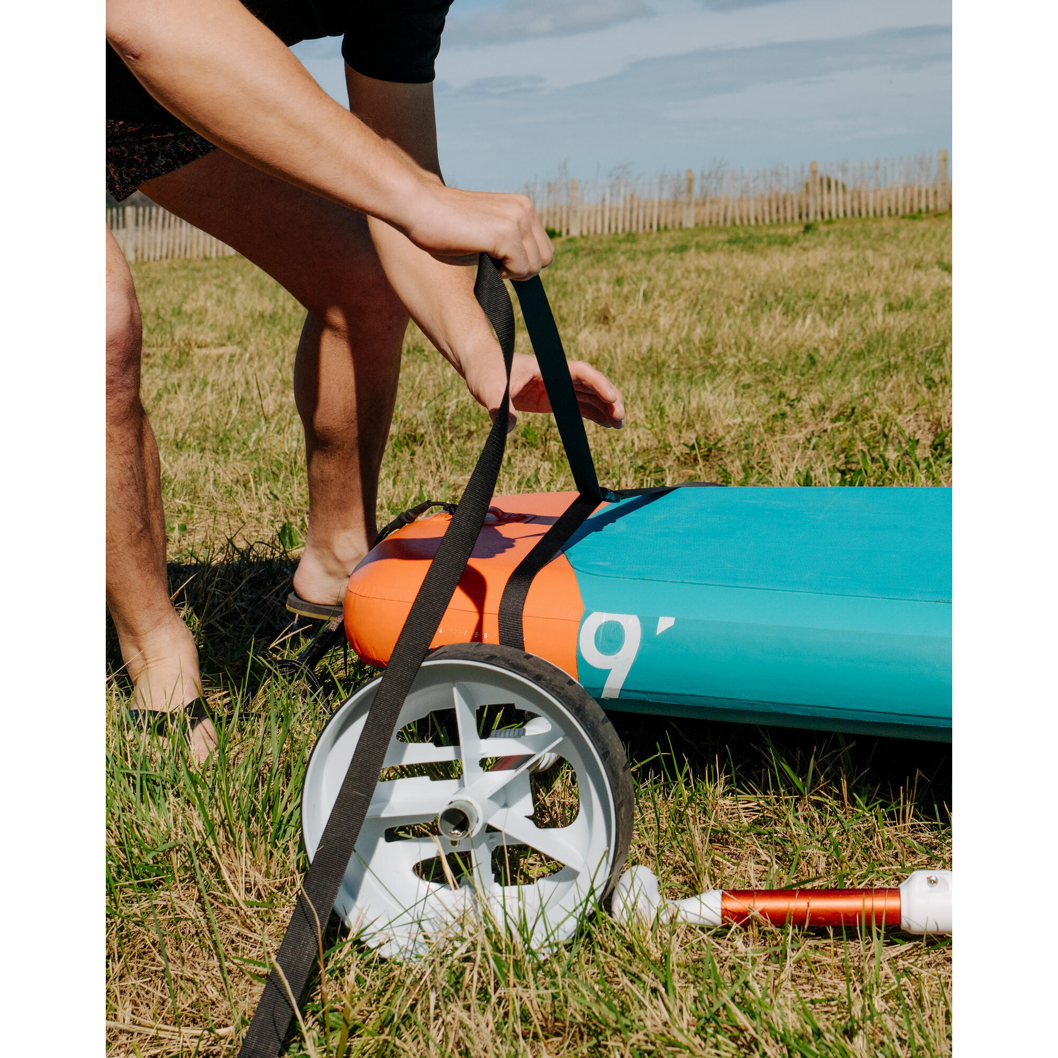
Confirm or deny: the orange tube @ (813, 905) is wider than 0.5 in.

yes

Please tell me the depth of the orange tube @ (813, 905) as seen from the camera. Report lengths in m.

1.19 m

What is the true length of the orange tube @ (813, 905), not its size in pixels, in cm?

14 cm

